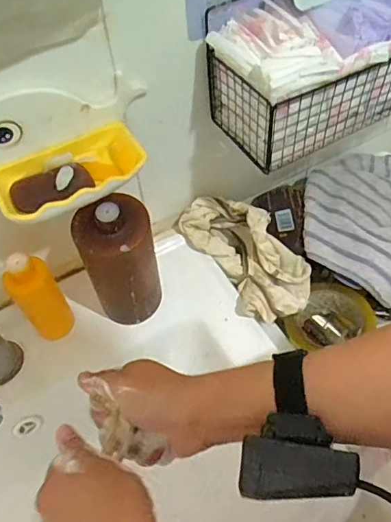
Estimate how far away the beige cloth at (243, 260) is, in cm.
56.2
